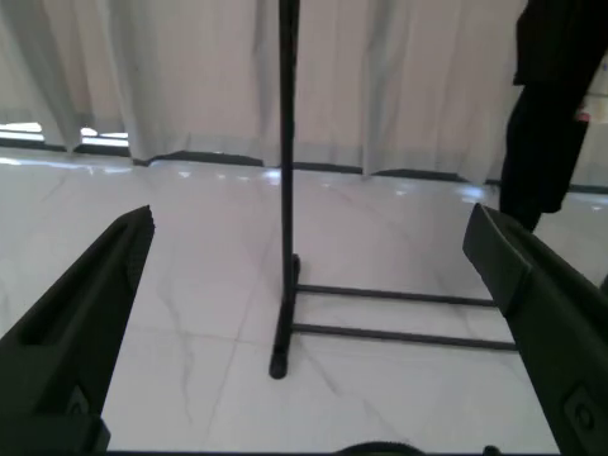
I want to know how far the point at <462, 285> is from the camera. (Unit: metres) Just the number. 1.18
Quick one: depth of the point at <242, 167>? (Unit: metres) Just the number. 1.65
The point at <267, 371> vs the point at <261, 138>, which is nearer the lens? point at <267, 371>
i need the depth for the point at <354, 171>
(Unit: metres) Just the number. 1.68
Measure the straight-line distance from the point at <462, 285> to the point at <267, 371>. (Unit: metres) Just the number. 0.61
At what distance from the camera does the point at <227, 279> appear? (Unit: metres) Just the number. 1.16
